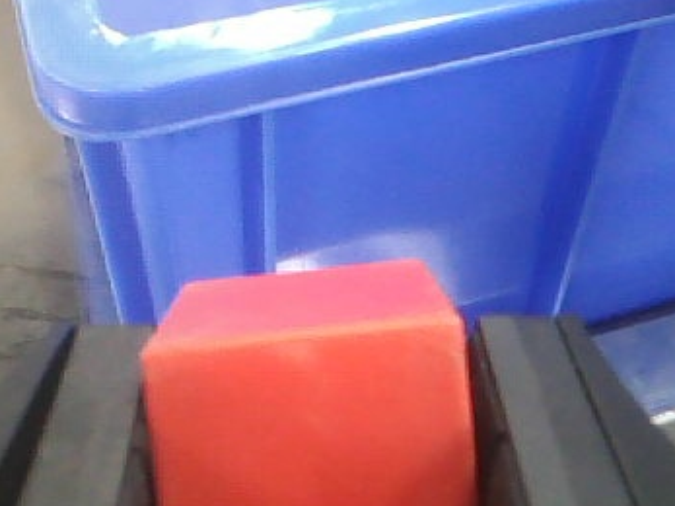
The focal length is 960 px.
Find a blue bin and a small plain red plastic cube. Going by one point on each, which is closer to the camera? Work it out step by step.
Blue bin: at (568, 10), depth ≈ 22.8 cm
Small plain red plastic cube: at (310, 403), depth ≈ 9.9 cm
Comparison: 9.9 < 22.8
Answer: small plain red plastic cube
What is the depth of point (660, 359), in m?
0.34
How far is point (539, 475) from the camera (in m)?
0.09
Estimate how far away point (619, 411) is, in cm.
9.3
